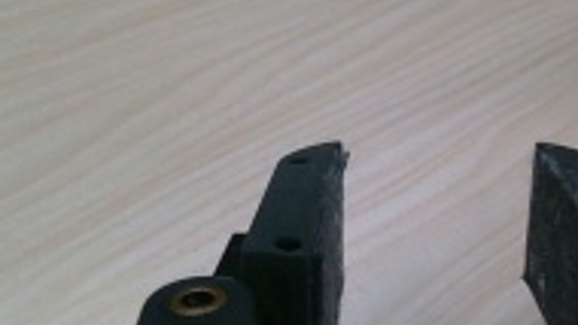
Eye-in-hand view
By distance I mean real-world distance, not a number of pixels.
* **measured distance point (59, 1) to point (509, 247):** 0.238 m
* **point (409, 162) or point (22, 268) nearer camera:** point (22, 268)
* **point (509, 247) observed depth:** 0.242 m
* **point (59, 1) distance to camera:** 0.337 m
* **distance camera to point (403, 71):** 0.311 m
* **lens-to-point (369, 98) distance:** 0.297 m
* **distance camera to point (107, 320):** 0.222 m
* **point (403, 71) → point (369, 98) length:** 0.027 m
